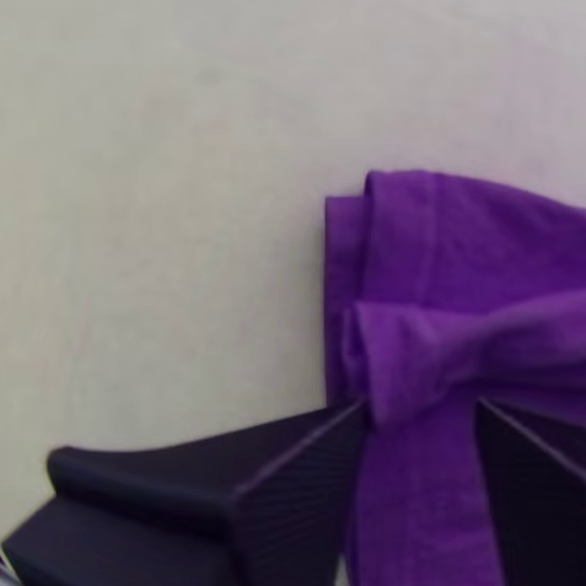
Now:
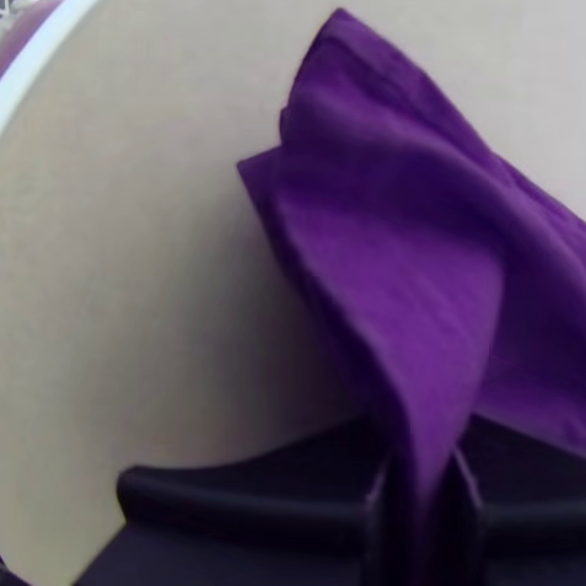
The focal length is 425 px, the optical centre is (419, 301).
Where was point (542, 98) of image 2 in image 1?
[301, 48]
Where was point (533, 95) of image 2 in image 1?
[282, 52]
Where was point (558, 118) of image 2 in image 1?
[334, 62]
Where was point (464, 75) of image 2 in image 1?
[166, 93]
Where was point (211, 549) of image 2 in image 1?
on the gripper
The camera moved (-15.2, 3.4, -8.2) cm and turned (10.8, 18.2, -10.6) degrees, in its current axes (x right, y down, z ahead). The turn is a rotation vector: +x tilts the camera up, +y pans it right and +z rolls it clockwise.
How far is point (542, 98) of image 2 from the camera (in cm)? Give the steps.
Same point in image 1: (301, 48)
Lens distortion: too large to triangulate
Estimated depth ~ 22.7 cm
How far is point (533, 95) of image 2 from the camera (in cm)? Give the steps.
Same point in image 1: (282, 52)
Lens distortion: too large to triangulate
Estimated depth ~ 22.3 cm
